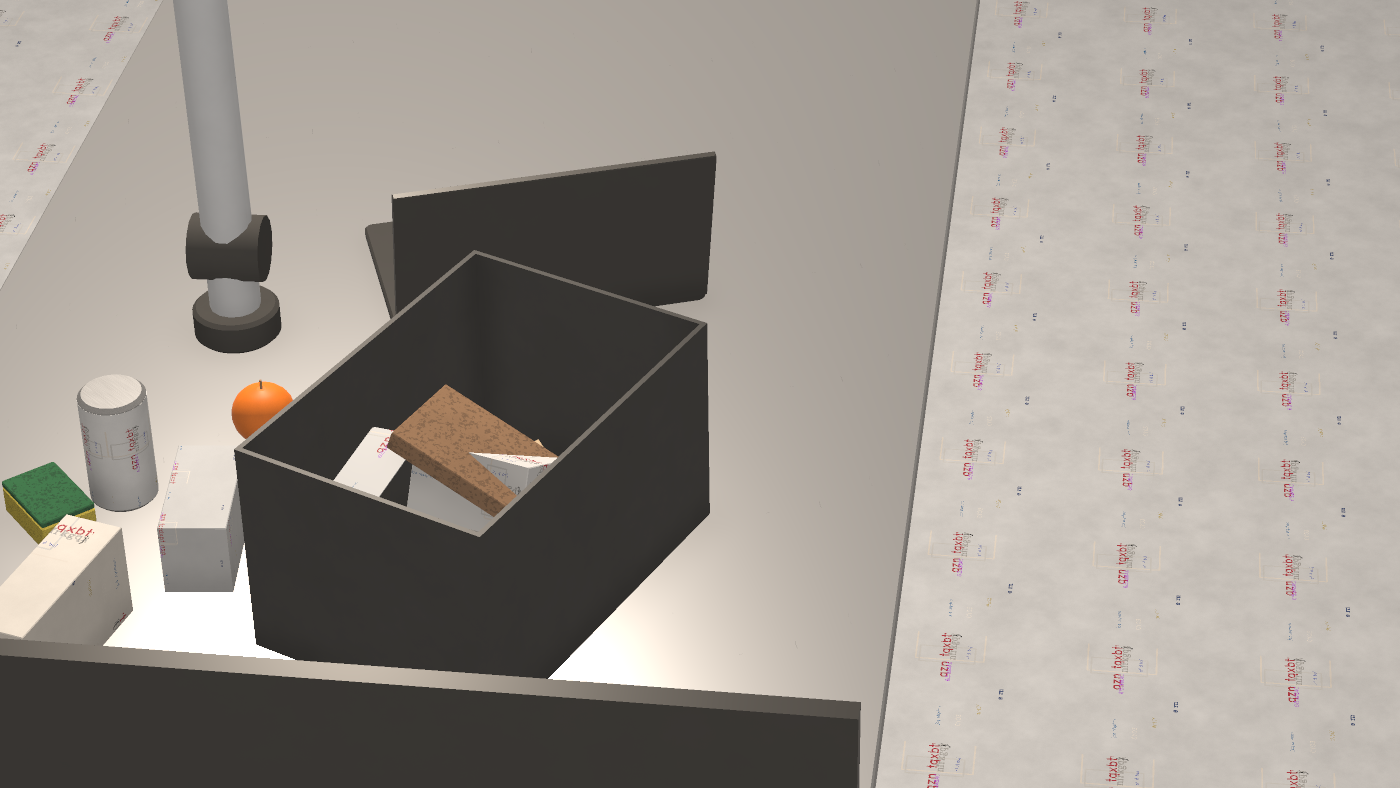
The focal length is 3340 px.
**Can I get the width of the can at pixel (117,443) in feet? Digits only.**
0.2

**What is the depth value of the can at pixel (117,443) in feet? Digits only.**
10.4

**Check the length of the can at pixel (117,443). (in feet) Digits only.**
0.4

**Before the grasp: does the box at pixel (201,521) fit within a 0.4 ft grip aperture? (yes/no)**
yes

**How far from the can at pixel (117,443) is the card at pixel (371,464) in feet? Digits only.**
1.0

